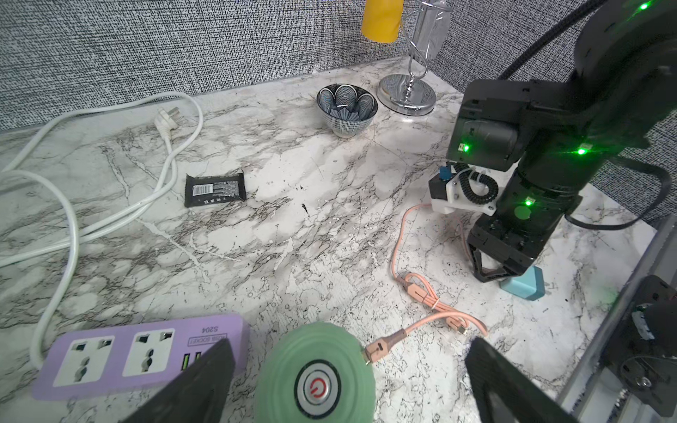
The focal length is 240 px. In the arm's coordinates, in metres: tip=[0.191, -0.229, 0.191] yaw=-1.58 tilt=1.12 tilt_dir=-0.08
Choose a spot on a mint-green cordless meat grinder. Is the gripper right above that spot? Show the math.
Mint-green cordless meat grinder: pixel (315, 376)
Spot straight below the gripper: (330, 370)
Offset right in the picture ≈ -0.009 m
Offset up in the picture ≈ -0.004 m
Picture right, in the arm's axes = (cos(yaw), sin(yaw)) = (cos(-1.58), sin(-1.58)) = (-0.009, -1.000)
Picture up, in the arm's axes = (-sin(yaw), cos(yaw)) = (1.000, -0.009)
Move = offset right · picture right + offset up · picture up = -0.009 · (-0.009, -1.000) + (-0.004) · (1.000, -0.009) = (-0.004, 0.009) m
Goal = tip + move = (0.191, -0.229) + (-0.004, 0.009) = (0.187, -0.220) m
Length of the move = √((-0.004)² + 0.009²) = 0.010 m
Lined up (within 0.02 m)? 0.010 < 0.02, so yes
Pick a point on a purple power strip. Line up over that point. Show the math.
Purple power strip: pixel (120, 359)
Spot straight below the gripper: (330, 370)
Offset right in the picture ≈ -0.174 m
Offset up in the picture ≈ 0.013 m
Picture right, in the arm's axes = (cos(yaw), sin(yaw)) = (cos(-1.58), sin(-1.58)) = (-0.009, -1.000)
Picture up, in the arm's axes = (-sin(yaw), cos(yaw)) = (1.000, -0.009)
Move = offset right · picture right + offset up · picture up = -0.174 · (-0.009, -1.000) + 0.013 · (1.000, -0.009) = (0.015, 0.174) m
Goal = tip + move = (0.191, -0.229) + (0.015, 0.174) = (0.206, -0.055) m
Length of the move = √(0.015² + 0.174²) = 0.175 m
Lined up before moving (within 0.02 m)? 0.175 ≥ 0.02, so no
